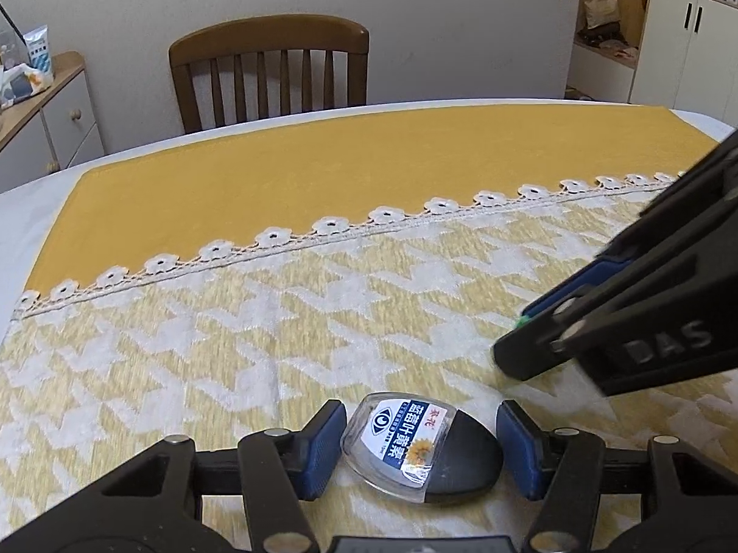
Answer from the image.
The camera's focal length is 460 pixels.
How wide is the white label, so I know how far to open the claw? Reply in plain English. I'd put it at 2.4 centimeters.
